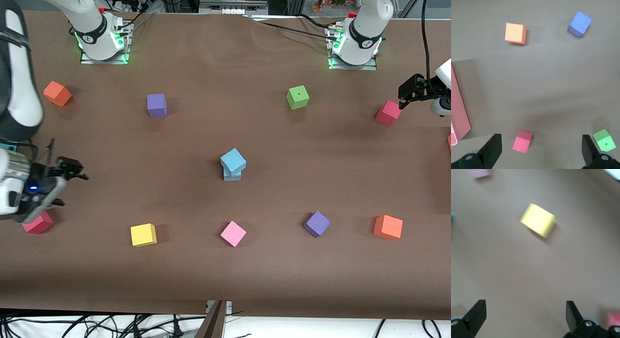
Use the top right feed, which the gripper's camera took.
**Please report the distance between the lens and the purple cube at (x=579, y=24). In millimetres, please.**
473 mm

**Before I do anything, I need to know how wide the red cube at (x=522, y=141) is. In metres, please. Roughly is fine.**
0.06 m

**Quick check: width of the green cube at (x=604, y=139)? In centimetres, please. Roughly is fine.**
6 cm

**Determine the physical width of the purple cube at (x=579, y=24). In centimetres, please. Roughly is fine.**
6 cm

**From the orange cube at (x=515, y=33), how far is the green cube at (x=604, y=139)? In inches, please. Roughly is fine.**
21 in

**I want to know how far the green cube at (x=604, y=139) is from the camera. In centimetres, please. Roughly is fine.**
55 cm

